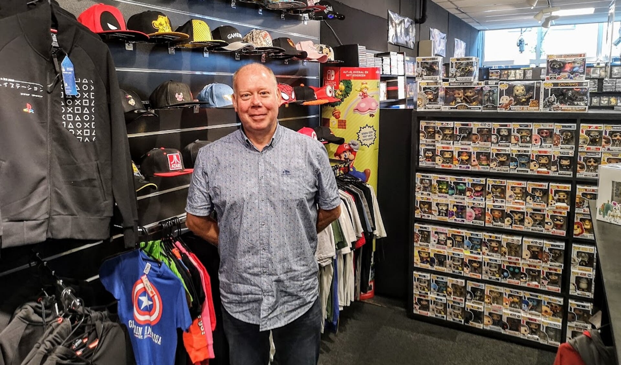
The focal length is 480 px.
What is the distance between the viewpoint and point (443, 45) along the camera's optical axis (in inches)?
371

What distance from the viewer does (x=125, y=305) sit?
7.09 ft

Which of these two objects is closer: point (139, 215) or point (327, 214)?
point (327, 214)

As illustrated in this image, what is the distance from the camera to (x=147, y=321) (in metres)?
2.12

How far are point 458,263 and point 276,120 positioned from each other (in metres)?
2.15

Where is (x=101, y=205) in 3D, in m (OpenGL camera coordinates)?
(-0.82, -0.09, -1.87)

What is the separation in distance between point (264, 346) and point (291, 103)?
229 cm

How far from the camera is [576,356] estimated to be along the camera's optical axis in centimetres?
168

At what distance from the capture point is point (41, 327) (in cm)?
188

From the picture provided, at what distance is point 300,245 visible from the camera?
2023mm

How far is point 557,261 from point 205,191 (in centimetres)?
250

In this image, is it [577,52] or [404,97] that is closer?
[577,52]

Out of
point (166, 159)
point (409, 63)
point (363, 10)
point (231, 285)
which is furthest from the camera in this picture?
point (409, 63)

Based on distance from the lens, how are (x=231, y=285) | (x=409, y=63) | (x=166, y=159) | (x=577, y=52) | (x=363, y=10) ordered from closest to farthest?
(x=231, y=285) < (x=166, y=159) < (x=577, y=52) < (x=363, y=10) < (x=409, y=63)

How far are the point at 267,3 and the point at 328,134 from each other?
1.10 metres

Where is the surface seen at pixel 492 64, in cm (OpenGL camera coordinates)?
(491, 320, -1293)

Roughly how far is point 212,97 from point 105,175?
3.40ft

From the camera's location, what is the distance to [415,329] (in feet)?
11.9

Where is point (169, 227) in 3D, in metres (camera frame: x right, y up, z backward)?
(-0.68, -0.22, -2.33)

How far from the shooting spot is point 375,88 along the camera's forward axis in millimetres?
3994

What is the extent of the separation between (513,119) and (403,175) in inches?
37.8

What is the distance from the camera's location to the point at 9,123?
63.9 inches
